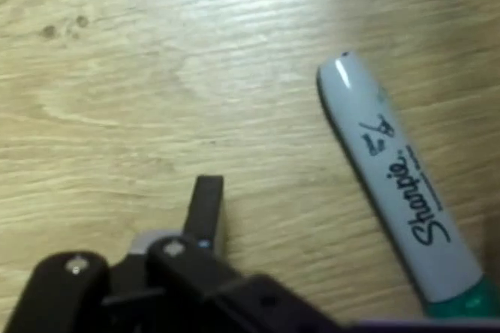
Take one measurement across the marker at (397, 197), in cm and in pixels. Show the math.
True size ≈ 2.1 cm
Edge pixels: (374, 211), (429, 180)
Size in the image = √((429 − 374)² + (211 − 180)²) = 63 px
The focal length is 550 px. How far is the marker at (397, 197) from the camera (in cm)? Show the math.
Depth = focal length × true size ÷ size in the image = 550 × 2.1 ÷ 63 = 18.3 cm
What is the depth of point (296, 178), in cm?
20.4
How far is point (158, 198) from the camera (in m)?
0.205
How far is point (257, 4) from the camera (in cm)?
19.9
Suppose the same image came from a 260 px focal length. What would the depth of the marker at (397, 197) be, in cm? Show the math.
Depth = focal length × true size ÷ size in the image = 260 × 2.1 ÷ 63 = 8.7 cm
